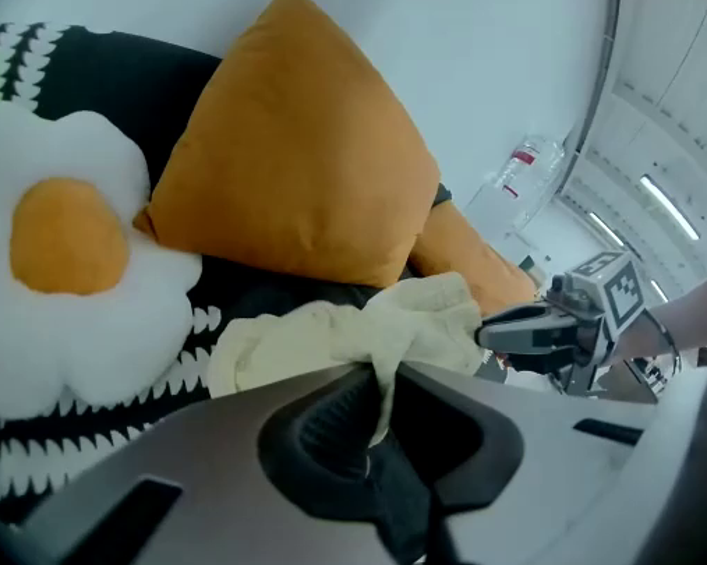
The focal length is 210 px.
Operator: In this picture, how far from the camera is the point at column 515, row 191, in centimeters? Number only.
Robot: 100.2
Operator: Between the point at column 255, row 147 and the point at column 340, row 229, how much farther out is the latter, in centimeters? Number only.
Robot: 12.2
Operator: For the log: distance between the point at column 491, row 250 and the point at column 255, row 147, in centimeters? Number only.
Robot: 76.8
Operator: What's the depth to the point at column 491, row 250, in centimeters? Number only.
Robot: 66.0
